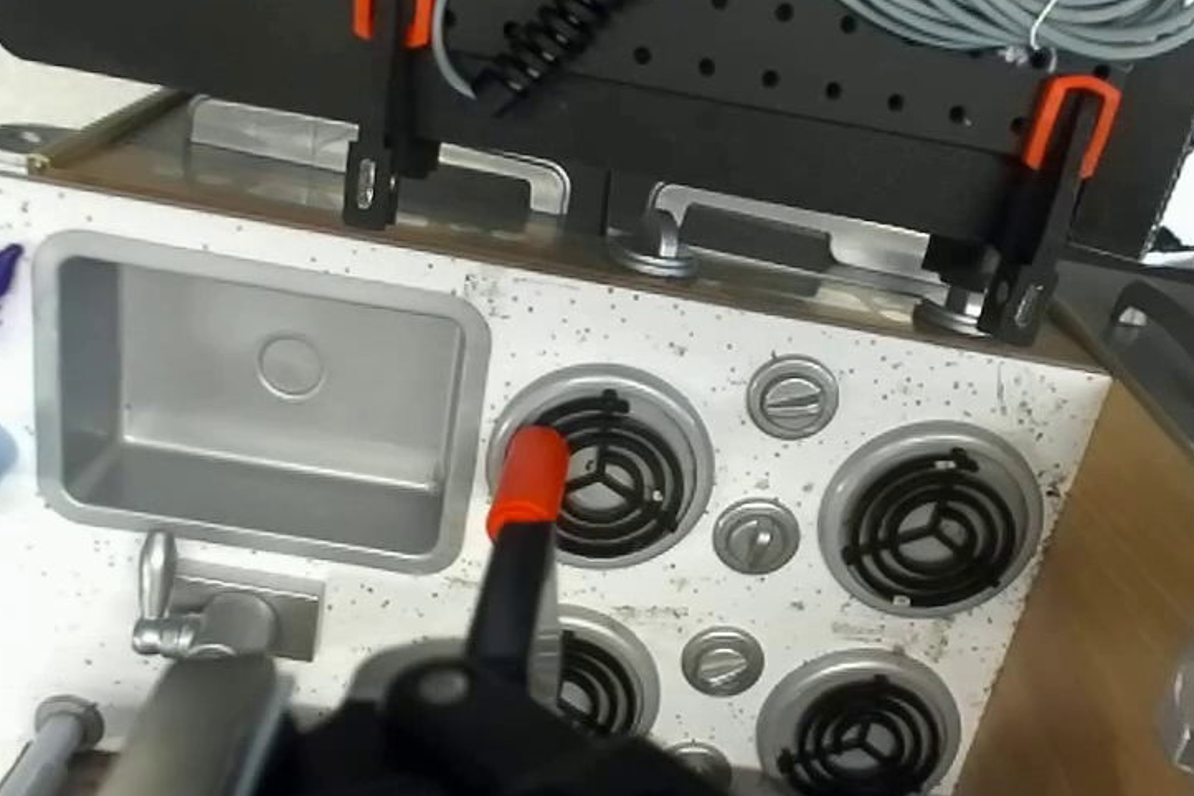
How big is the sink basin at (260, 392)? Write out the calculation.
True span: about 25.7 cm
Edges: (37, 369), (479, 438)
Span in pixels = sqrt((479 - 37)^2 + (438 - 369)^2) = 447 px
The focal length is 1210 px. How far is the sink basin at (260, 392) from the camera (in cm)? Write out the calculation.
Distance = focal length * true span / span in pixels = 1210 * 25.7 / 447 = 69.6 cm
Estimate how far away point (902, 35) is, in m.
0.463
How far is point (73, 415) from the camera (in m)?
0.731
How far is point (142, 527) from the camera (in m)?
0.743
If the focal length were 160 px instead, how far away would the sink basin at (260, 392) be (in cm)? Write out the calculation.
Distance = focal length * true span / span in pixels = 160 * 25.7 / 447 = 9.2 cm
